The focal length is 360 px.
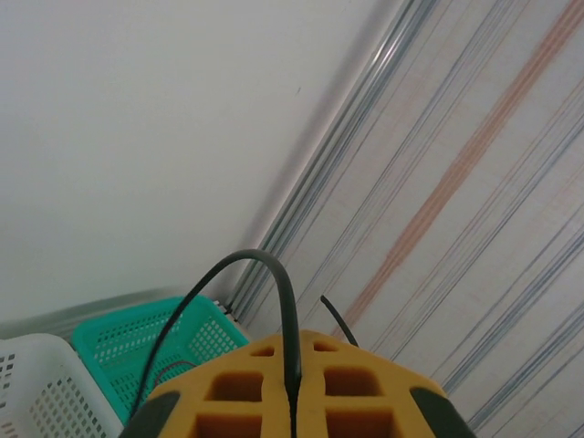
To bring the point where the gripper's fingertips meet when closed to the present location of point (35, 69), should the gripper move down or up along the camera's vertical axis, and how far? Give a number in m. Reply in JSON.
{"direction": "up", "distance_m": 0.177}

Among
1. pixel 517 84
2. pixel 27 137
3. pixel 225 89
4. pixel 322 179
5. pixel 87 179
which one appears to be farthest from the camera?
pixel 322 179

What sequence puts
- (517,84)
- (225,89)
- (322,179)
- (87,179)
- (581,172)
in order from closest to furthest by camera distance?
(87,179) → (225,89) → (581,172) → (517,84) → (322,179)

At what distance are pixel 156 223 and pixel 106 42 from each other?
299 mm

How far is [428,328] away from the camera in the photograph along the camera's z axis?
0.71 meters

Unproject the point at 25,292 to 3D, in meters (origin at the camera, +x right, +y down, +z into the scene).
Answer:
(-0.360, 0.104, 0.481)

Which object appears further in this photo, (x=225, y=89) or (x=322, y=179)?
(x=322, y=179)

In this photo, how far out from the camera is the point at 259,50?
54.8cm

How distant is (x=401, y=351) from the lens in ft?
2.40

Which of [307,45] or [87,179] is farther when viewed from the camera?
[307,45]

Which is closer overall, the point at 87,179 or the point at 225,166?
the point at 87,179

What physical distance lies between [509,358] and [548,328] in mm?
86

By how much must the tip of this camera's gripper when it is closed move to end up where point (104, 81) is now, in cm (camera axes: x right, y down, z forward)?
(-20.8, -18.7, 30.4)

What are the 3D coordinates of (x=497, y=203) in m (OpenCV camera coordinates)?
(0.383, -0.023, 0.645)

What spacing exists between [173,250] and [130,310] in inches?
5.89

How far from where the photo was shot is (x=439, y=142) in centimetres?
68.8

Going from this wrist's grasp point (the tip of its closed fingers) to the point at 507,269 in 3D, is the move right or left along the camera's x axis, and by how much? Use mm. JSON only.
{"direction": "right", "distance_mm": 398}

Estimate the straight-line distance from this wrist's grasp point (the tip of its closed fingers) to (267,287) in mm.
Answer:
805

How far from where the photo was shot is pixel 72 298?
55.4 cm

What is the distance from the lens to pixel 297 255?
0.84 m

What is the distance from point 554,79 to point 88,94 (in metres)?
0.71

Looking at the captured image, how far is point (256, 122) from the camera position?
649mm

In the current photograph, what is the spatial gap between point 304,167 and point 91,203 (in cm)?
46.4

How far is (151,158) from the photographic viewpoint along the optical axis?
51.0cm

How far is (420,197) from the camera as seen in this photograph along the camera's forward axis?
2.326ft

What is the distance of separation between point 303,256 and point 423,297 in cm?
27.5

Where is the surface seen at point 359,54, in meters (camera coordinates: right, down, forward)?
(0.148, -0.340, 0.742)
